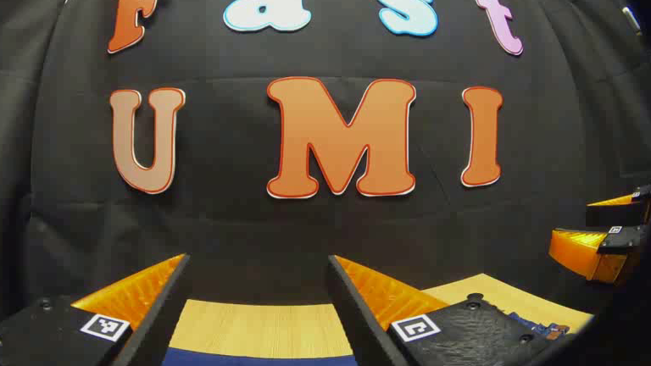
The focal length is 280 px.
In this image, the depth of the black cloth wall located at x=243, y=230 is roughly 68.4 cm.
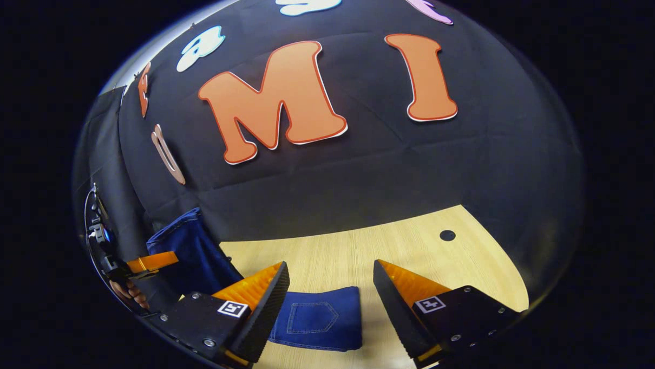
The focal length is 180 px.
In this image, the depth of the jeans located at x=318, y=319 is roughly 26.9 cm.
